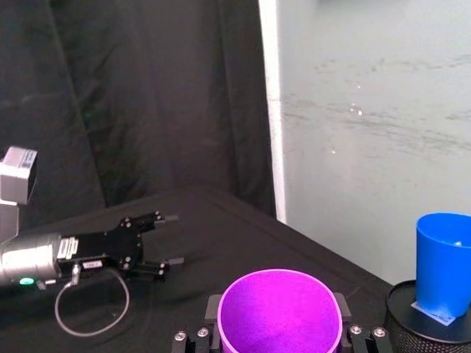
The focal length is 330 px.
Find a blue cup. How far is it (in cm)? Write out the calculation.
Location: (445, 278)
Opposite edges: (457, 316), (458, 214)
Size in the image = sqrt((458 - 457)^2 + (316 - 214)^2) = 102 px
True size: about 9.2 cm
Depth = focal length * true size / size in the image = 330 * 9.2 / 102 = 29.8 cm
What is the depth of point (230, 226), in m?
0.694
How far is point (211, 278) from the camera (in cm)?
53.4
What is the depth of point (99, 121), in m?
0.772
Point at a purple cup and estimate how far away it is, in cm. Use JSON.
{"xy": [279, 317], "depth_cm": 16.7}
